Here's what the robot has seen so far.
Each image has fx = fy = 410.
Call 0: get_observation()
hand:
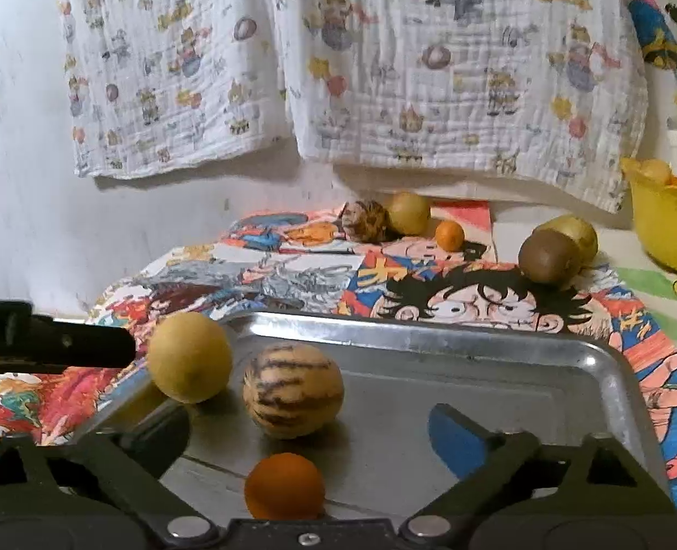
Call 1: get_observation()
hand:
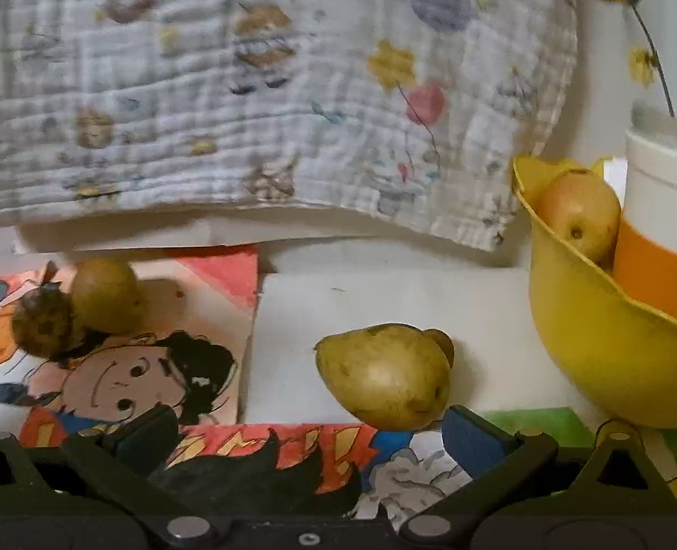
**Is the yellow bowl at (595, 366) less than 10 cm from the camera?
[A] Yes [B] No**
B

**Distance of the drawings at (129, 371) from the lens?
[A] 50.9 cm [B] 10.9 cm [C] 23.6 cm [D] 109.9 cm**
C

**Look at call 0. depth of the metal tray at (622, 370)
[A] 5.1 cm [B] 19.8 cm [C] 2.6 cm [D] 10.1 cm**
B

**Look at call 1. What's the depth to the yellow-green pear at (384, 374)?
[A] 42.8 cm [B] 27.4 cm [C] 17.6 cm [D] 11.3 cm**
C

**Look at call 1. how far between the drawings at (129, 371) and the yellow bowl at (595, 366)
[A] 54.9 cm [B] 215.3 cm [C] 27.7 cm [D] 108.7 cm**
C

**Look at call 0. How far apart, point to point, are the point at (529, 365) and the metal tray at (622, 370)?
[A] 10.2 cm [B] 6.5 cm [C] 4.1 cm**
B

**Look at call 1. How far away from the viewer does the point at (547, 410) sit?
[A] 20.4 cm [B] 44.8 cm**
A

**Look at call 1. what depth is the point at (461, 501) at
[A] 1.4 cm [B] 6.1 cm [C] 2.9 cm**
B

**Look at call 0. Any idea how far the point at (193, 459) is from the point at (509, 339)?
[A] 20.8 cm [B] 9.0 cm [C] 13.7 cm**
A

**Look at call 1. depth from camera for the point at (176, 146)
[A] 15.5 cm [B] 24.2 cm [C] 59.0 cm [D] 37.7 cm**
B

